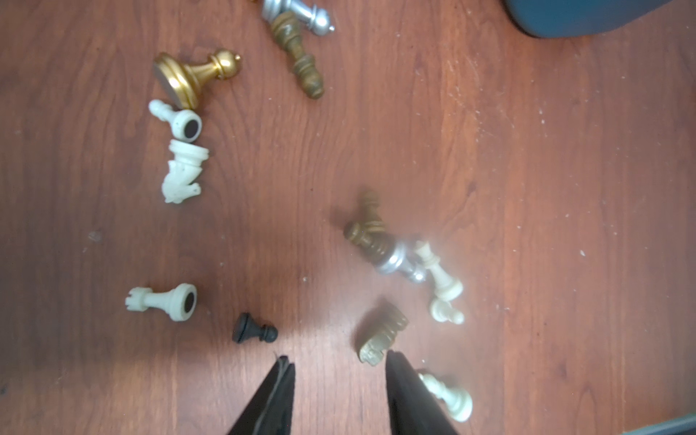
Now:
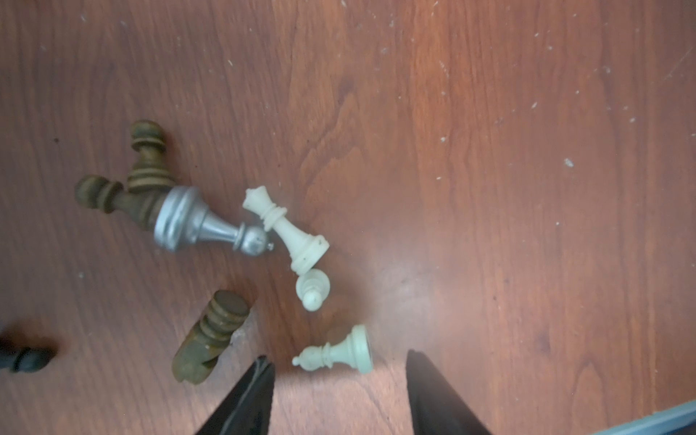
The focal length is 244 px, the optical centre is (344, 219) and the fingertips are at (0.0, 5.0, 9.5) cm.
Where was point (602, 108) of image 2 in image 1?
[600, 223]
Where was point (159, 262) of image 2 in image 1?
[352, 277]
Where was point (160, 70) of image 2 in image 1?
[377, 159]
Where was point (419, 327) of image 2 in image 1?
[493, 347]
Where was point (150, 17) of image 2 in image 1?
[378, 128]
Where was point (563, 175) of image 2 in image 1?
[579, 260]
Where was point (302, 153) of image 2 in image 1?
[444, 222]
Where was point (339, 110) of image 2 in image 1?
[466, 200]
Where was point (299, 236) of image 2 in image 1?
[446, 277]
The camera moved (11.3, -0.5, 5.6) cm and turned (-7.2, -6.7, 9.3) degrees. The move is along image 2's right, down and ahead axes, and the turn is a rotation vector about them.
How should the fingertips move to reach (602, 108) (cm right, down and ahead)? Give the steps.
Match in image 1: (600, 223)
Lens distortion: small
Without the rotation = (600, 223) rotated by (7.2, 6.7, -9.3) degrees = (668, 139)
Shift in x = 668 - 602 = 66 px
Pixels from centre = 668 - 344 = 324 px
Depth = (focal length × move right - pixels from centre × move ahead) / shift = (244 × 11.3 - 324 × 5.6) / 66 = (2757.2 - 1814.4) / 66 = 942.8 / 66 = 14.3 cm
Right of the camera ≈ 15.2 cm
Down from the camera ≈ -6.2 cm
From the fingertips = (right, down, depth) - fingertips = (15.2, -6.2, 14.3) - (0.0, 5.0, 9.5) = (15.2, -11.2, 4.8) cm
If I closed now, would that point be between the fingertips? no
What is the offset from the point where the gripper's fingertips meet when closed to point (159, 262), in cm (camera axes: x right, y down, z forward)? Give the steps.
Match in image 1: (352, 277)
Lens distortion: small
Without the rotation = (352, 277) rotated by (7.2, 6.7, -9.3) degrees = (387, 242)
Shift in x = 387 - 159 = 228 px
Pixels from centre = 387 - 344 = 43 px
Depth = (focal length × move right - pixels from centre × move ahead) / shift = (244 × 11.3 - 43 × 5.6) / 228 = (2757.2 - 240.8) / 228 = 2516.4 / 228 = 11.0 cm
Right of the camera ≈ -8.4 cm
Down from the camera ≈ 1.8 cm
From the fingertips = (right, down, depth) - fingertips = (-8.4, 1.8, 11.0) - (0.0, 5.0, 9.5) = (-8.4, -3.2, 1.5) cm
If I closed now, would that point be between the fingertips? no
